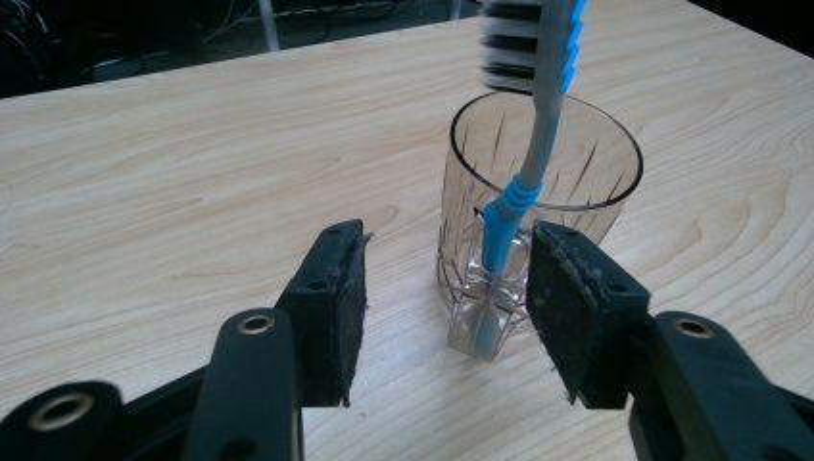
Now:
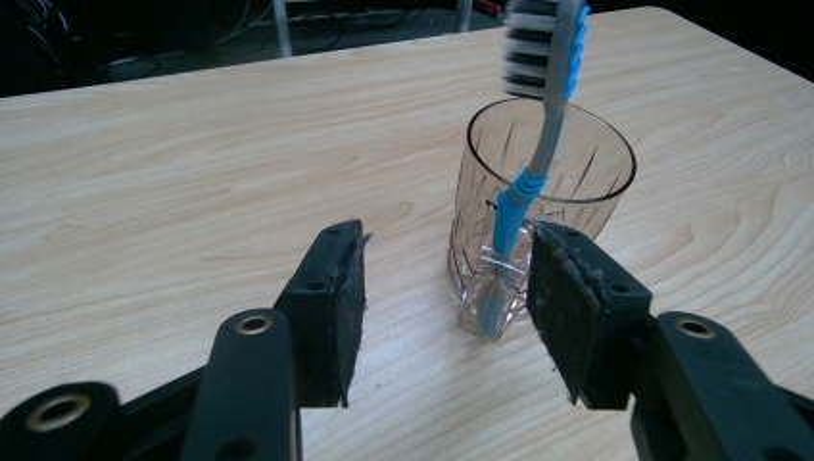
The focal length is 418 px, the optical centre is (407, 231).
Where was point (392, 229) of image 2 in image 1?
[378, 236]
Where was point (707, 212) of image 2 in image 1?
[715, 205]
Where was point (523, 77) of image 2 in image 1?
[508, 69]
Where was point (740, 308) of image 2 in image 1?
[756, 310]
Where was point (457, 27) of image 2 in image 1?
[448, 16]
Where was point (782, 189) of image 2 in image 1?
[794, 177]
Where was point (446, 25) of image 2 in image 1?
[436, 15]
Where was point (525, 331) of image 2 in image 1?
[523, 345]
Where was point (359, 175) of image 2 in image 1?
[341, 178]
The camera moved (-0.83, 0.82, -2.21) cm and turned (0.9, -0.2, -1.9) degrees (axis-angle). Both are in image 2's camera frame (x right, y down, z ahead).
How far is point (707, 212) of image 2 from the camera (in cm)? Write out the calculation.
Match in image 1: (715, 205)
Lens distortion: small
With the camera's turn undone = (715, 205) rotated by (-0.9, 0.2, 1.9) degrees = (718, 222)
Parallax in x = 718 - 707 = 11 px
Pixels from centre = 718 - 407 = 311 px
Depth = (focal length · move right - pixels from centre · move ahead) / parallax = (418 · (-0.83) - 311 · (-2.21)) / 11 = (-346.94 - (-687.31)) / 11 = 340.37 / 11 = 30.9 cm
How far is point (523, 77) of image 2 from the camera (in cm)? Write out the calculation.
Match in image 1: (508, 69)
Lens distortion: small
With the camera's turn undone = (508, 69) rotated by (-0.9, 0.2, 1.9) degrees = (514, 80)
Parallax in x = 514 - 523 = -9 px, too small to triangulate
Depth by eye ≈ 10.6 cm
